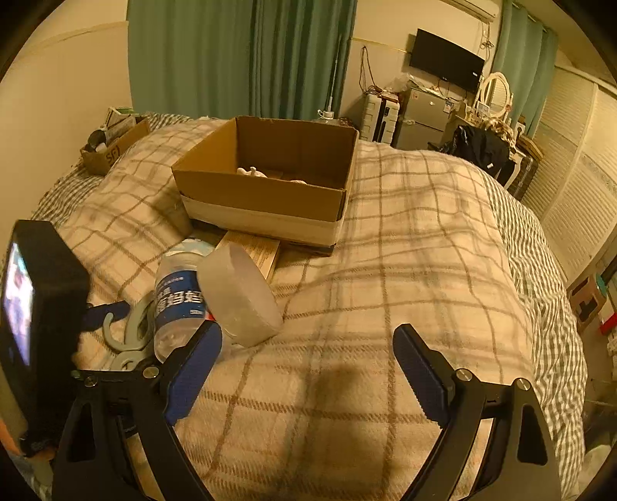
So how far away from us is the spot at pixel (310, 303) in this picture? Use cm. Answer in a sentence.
From the viewpoint of this photo, the spot at pixel (310, 303) is 21.6 centimeters away.
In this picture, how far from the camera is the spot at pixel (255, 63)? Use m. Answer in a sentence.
The spot at pixel (255, 63) lies at roughly 1.662 meters from the camera.
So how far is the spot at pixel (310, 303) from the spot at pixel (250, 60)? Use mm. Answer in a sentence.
The segment joining the spot at pixel (310, 303) and the spot at pixel (250, 60) has a length of 2474 millimeters.
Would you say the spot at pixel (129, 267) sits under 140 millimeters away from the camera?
No.
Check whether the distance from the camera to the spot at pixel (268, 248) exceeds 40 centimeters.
No.
